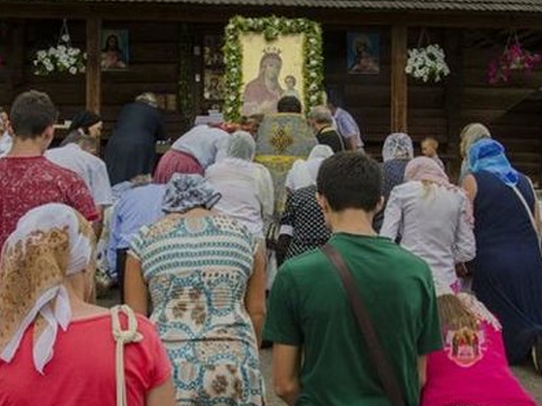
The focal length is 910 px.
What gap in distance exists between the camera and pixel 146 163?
33.5ft

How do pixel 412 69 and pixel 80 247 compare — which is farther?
pixel 412 69

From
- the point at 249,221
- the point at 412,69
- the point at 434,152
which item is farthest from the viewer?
the point at 412,69

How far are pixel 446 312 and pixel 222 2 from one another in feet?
32.7

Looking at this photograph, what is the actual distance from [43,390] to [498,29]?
13282mm

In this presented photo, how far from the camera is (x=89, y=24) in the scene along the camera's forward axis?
1330 cm

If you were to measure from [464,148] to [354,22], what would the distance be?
20.6 ft

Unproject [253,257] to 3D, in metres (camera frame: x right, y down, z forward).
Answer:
(-0.08, 0.26, 4.30)

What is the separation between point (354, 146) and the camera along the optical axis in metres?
11.4

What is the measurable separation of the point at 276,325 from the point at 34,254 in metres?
1.00

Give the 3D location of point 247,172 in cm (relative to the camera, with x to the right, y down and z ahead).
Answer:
(-18, -23, 683)

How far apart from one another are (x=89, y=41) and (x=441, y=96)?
252 inches

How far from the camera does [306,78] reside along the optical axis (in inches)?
541

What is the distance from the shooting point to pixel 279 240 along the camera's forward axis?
7196mm

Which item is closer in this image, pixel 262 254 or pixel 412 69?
pixel 262 254

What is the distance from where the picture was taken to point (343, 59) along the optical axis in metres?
16.0

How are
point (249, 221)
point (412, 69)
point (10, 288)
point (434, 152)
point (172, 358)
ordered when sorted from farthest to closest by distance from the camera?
point (412, 69) → point (434, 152) → point (249, 221) → point (172, 358) → point (10, 288)

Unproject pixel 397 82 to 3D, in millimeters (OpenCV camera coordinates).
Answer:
(1928, -1833, 13909)

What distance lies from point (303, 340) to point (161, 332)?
1.05 meters

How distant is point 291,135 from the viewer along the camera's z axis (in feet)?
28.8

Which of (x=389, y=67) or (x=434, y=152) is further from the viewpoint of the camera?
(x=389, y=67)

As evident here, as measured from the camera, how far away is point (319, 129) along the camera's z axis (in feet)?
31.5

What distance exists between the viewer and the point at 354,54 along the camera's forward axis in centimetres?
1578
